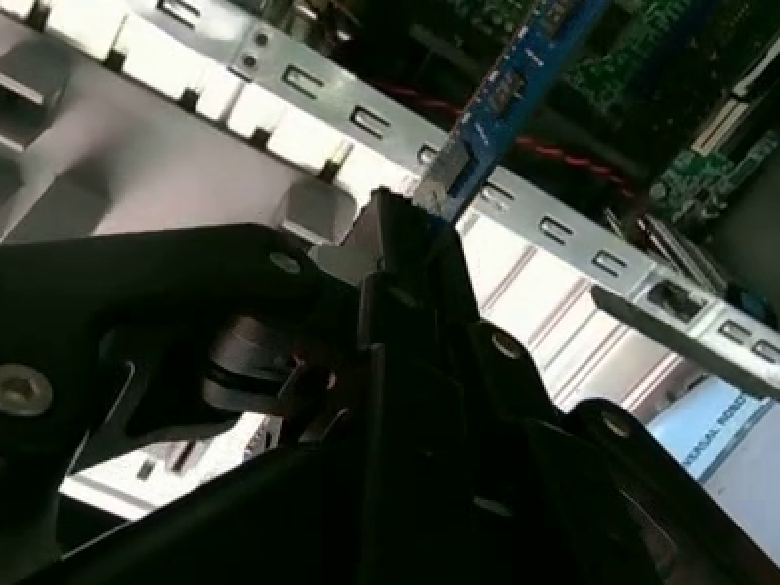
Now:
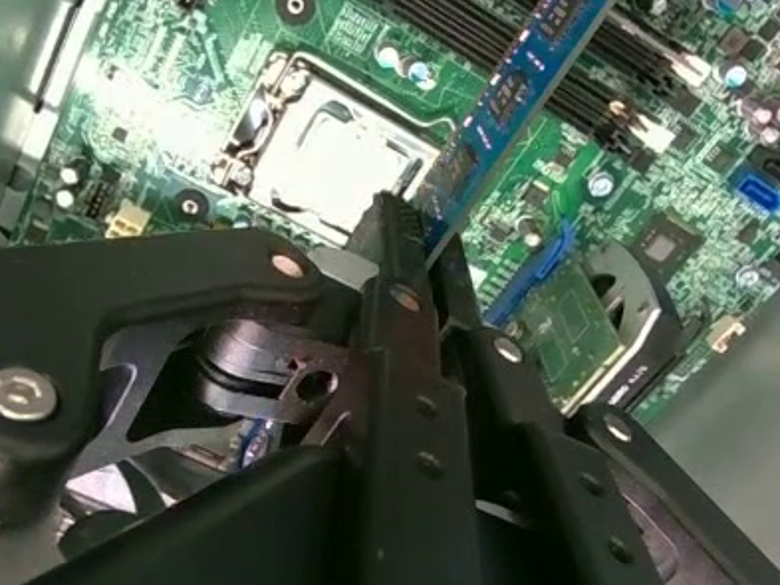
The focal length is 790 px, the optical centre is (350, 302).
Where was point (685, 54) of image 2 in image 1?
out of view
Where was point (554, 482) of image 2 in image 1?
on the gripper
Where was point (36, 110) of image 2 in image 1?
out of view
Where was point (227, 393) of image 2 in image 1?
moved
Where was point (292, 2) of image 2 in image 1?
out of view
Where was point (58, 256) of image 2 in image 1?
on the gripper
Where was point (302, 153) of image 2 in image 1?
out of view
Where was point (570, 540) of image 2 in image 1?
on the gripper
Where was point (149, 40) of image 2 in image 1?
out of view
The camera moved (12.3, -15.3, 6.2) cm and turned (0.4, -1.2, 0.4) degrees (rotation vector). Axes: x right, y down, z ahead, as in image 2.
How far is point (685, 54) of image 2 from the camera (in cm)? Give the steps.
Match in image 1: out of view, so can't triangulate
Estimated depth ≈ 22.1 cm
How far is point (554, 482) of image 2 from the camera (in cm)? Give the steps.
Match in image 1: it moves with the camera, so can't triangulate
Estimated depth ≈ 9.4 cm
